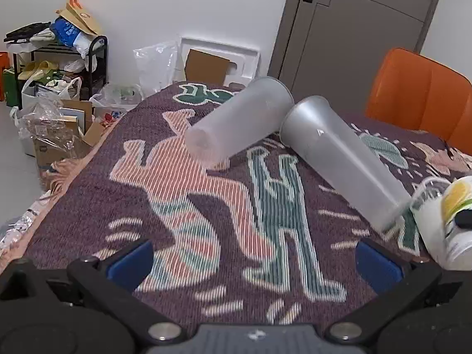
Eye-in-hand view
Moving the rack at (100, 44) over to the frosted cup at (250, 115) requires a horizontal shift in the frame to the right.
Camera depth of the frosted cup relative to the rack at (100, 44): closer.
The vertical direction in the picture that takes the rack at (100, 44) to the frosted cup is down.
